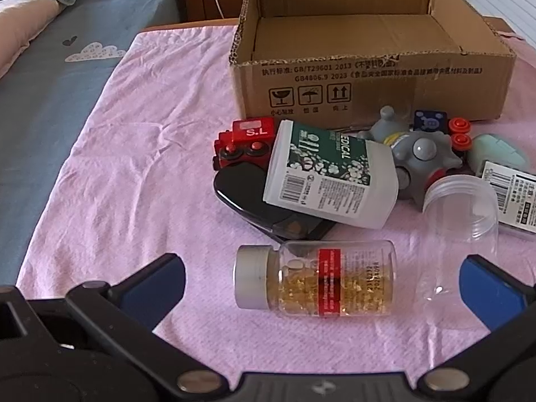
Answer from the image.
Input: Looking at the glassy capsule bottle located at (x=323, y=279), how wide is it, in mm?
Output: Around 43 mm, I'd say.
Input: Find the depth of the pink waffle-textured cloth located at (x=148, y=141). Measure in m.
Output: Close to 0.371 m.
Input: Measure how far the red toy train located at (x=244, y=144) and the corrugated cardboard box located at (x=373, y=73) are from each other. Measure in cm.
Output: Somewhere around 11.9 cm.
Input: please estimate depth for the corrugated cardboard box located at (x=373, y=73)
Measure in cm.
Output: Estimated at 33.7 cm.
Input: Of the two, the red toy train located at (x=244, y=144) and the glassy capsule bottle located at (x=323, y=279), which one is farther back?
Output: Farther: the red toy train
